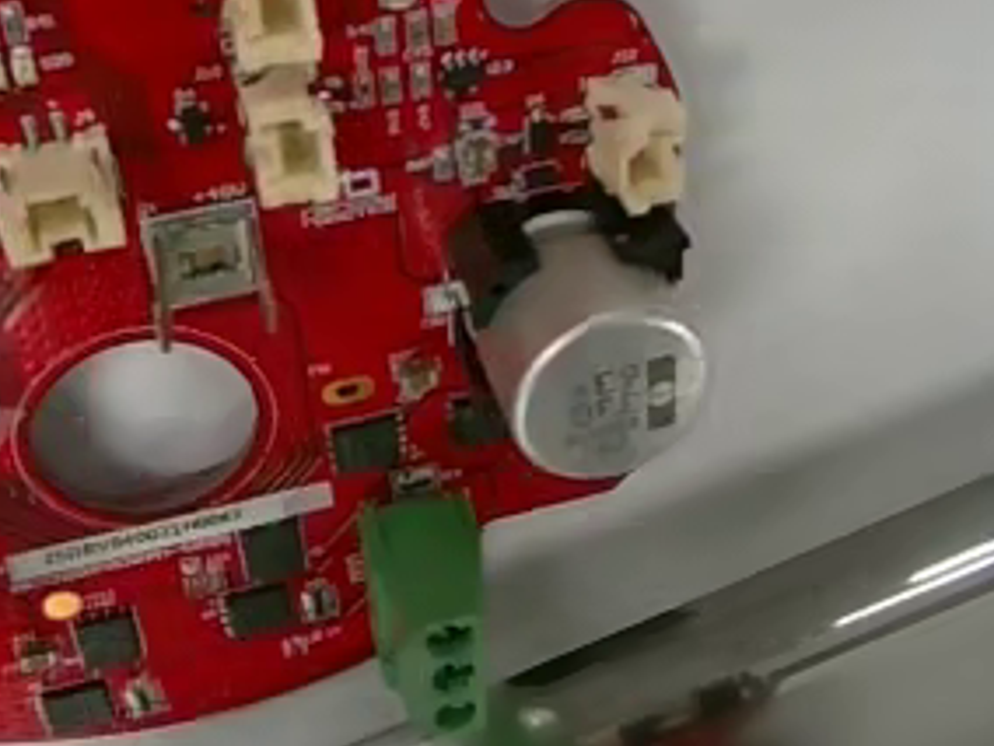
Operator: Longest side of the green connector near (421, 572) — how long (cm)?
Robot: About 2.0 centimetres, I think.
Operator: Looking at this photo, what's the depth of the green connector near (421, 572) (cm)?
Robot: Close to 11.8 centimetres.
